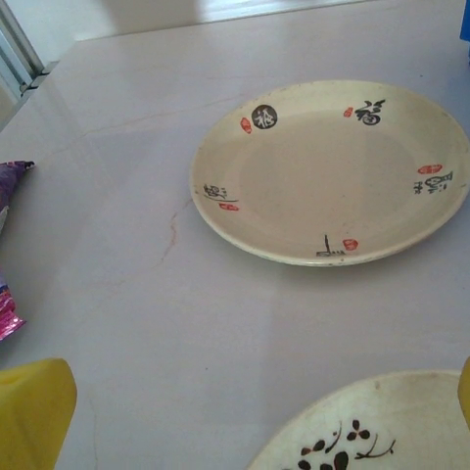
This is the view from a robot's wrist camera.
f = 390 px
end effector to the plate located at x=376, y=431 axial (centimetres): 1.7
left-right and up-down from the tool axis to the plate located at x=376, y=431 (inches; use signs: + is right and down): 1.5, 1.6
